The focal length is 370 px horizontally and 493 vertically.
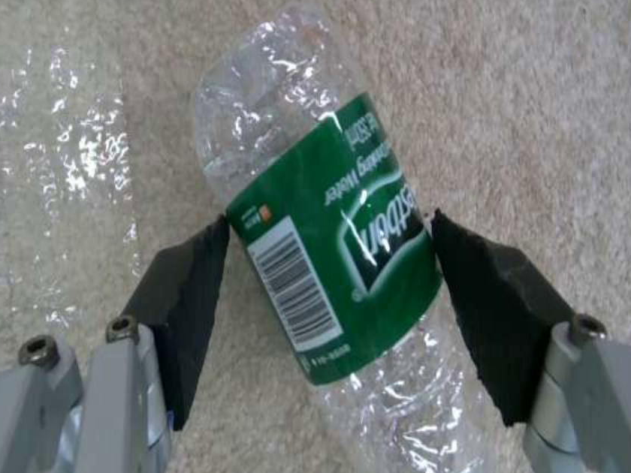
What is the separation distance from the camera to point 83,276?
120mm

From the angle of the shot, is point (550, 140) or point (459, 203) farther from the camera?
point (550, 140)

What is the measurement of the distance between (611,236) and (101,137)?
0.892 ft

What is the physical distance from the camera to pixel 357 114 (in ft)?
0.373

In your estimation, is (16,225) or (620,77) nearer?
(16,225)

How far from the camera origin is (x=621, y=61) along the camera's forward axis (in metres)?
0.248

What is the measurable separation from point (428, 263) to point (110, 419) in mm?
99

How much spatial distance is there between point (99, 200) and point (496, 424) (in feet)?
0.614

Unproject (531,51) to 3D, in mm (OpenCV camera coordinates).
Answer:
(126, -81, 217)

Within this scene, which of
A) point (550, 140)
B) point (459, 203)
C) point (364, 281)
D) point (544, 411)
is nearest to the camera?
point (544, 411)

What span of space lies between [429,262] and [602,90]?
7.75 inches

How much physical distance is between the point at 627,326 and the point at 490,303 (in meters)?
0.183

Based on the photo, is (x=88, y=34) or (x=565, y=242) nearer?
(x=88, y=34)

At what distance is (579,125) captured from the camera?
22.5cm

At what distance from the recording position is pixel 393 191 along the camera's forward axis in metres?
0.119

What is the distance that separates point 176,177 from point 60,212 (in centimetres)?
3.9

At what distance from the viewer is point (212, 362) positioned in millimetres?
133

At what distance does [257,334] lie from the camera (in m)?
0.140

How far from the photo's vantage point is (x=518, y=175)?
0.201m

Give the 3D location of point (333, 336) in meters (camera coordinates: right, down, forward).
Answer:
(0.006, 0.024, 0.117)

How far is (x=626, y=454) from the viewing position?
0.062m

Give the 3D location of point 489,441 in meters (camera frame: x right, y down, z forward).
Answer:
(0.082, 0.072, 0.173)

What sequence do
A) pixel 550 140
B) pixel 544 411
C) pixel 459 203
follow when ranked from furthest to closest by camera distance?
pixel 550 140, pixel 459 203, pixel 544 411
